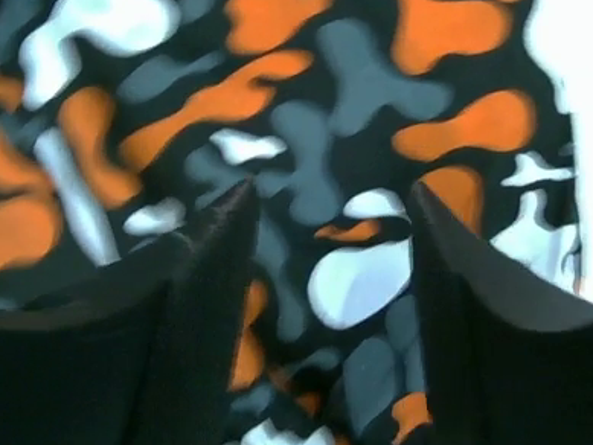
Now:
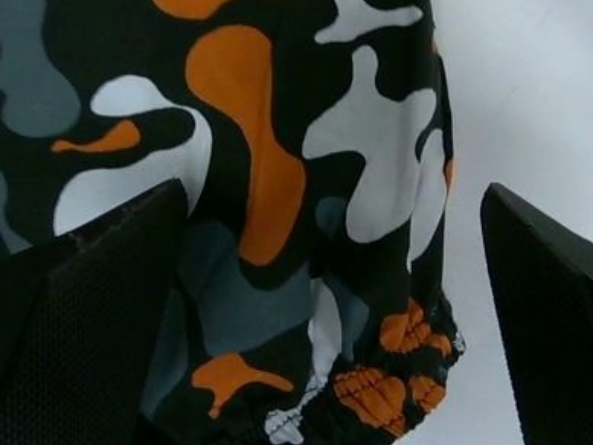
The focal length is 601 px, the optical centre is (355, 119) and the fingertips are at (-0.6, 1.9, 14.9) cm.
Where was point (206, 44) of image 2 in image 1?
[431, 177]
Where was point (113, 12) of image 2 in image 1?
[369, 150]
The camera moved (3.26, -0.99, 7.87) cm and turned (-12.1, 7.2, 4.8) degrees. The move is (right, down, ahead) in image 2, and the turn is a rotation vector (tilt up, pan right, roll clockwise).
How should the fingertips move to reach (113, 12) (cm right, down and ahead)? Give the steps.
Match in image 1: (369, 150)
Lens distortion: small
Without the rotation = (369, 150) rotated by (12.1, -7.2, -4.8) degrees = (290, 24)
Shift in x = 290 − 113 = 177 px
Pixels from centre = 290 − 355 = -65 px
Depth = (focal length × move right − pixels from centre × move ahead) ÷ shift = (601 × 3.26 − (-65) × 7.87) ÷ 177 = (1959.26 − (-511.55)) ÷ 177 = 2470.81 ÷ 177 = 14.0 cm
Right of the camera = (x − centre x) × depth ÷ focal length = (113 − 355) × 14.0 ÷ 601 = -5.6 cm
Down from the camera = (y − centre y) × depth ÷ focal length = (12 − 119) × 14.0 ÷ 601 = -2.5 cm
From the fingertips = (right, down, depth) − fingertips = (-5.6, -2.5, 14.0) − (-0.6, 1.9, 14.9) = (-5.0, -4.4, -0.9) cm
Between the fingers? no
